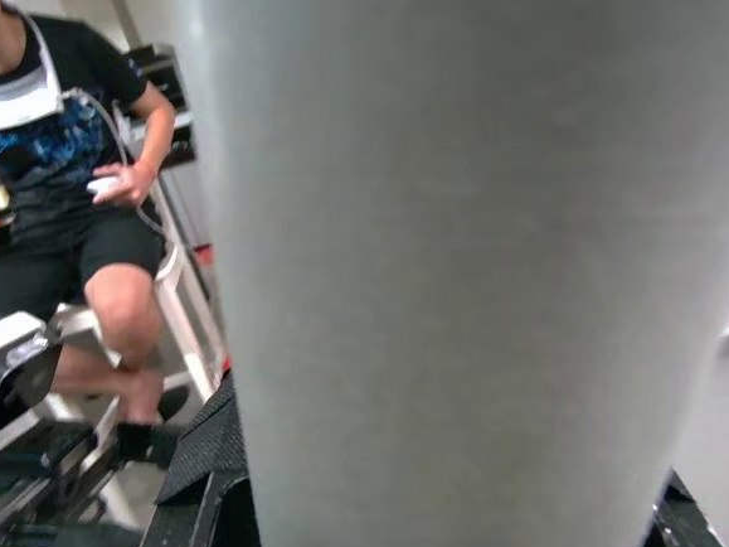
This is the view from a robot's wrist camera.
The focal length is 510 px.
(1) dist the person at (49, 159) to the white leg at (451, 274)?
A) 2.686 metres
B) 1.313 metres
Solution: B)
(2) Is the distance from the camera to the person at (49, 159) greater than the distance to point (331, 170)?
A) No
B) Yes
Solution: B)
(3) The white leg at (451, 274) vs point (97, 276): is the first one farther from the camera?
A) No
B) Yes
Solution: A)
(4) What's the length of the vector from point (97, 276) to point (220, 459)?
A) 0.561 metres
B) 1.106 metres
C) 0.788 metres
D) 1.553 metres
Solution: B)
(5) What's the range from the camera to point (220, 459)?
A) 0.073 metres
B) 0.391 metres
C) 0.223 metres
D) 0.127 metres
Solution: A)
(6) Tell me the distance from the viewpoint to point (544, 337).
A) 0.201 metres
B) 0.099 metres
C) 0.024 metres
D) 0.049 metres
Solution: D)
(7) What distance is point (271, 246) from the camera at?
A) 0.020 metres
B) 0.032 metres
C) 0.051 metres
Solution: C)
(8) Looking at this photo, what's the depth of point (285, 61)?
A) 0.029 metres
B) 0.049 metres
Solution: B)
